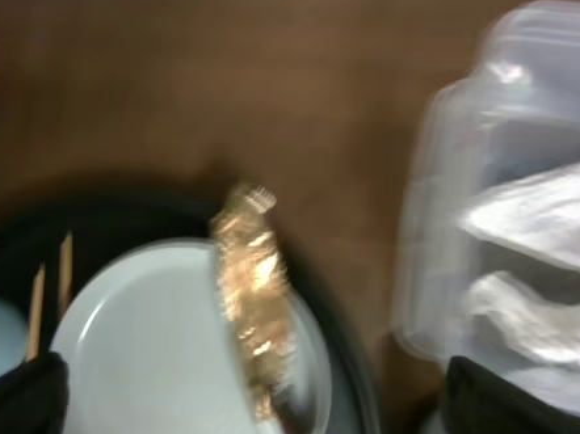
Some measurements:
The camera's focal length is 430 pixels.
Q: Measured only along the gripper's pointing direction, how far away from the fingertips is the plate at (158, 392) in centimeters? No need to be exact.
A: 15
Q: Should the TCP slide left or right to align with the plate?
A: left
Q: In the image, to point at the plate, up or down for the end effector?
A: down
